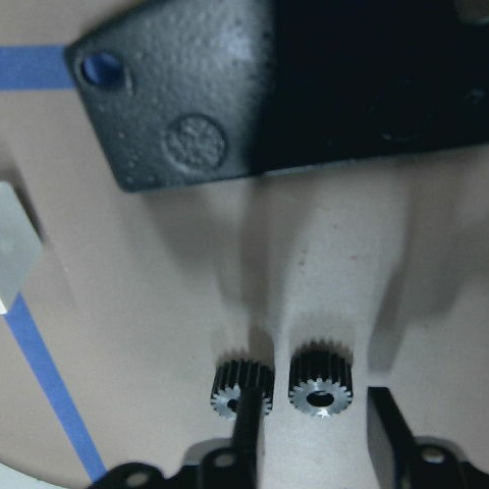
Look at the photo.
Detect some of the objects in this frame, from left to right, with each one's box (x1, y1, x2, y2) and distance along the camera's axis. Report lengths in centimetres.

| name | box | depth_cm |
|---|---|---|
| small metal gear | [211, 360, 274, 420] | 15.8 |
| small metal gear | [288, 350, 354, 418] | 15.0 |

